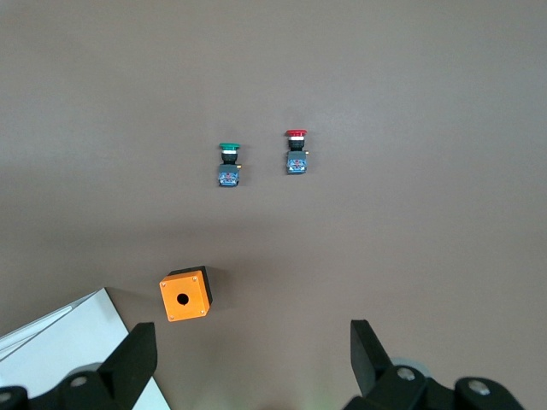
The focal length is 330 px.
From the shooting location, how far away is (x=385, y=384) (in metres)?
0.100

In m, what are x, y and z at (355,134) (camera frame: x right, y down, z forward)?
(0.149, -0.135, 0.619)

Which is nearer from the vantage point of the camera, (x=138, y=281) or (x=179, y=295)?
(x=179, y=295)

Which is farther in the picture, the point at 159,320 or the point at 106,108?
the point at 159,320

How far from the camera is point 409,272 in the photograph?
654 millimetres

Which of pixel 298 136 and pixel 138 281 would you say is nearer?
pixel 298 136

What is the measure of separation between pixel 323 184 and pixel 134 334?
1.729 ft

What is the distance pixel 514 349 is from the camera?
67.1cm

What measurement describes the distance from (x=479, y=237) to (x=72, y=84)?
0.834 meters

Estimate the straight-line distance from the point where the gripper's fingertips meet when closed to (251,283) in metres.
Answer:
0.509

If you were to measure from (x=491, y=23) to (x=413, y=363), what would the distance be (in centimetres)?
66.8

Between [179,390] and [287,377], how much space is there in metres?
0.233

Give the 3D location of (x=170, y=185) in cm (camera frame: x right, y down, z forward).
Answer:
(-20.3, -4.0, 64.0)

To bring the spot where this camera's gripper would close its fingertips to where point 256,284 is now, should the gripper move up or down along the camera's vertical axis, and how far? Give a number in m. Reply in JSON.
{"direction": "down", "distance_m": 0.096}

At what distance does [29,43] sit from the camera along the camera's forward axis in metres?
0.607

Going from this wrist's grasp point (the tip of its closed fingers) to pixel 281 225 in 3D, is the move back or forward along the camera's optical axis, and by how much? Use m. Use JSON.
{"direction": "forward", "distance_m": 0.482}

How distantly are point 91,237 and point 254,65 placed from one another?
18.21 inches

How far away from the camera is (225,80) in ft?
2.001

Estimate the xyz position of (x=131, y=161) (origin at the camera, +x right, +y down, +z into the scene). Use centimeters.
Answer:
(-27.8, -8.7, 63.4)

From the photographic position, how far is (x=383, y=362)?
0.115 meters

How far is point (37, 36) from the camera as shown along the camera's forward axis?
0.605 metres

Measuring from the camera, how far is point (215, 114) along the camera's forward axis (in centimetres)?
61.9

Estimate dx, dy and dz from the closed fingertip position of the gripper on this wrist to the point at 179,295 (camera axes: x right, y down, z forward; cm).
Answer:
(-16.7, 10.6, 44.4)

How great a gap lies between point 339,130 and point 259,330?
1.412ft

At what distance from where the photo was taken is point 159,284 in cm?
66.7
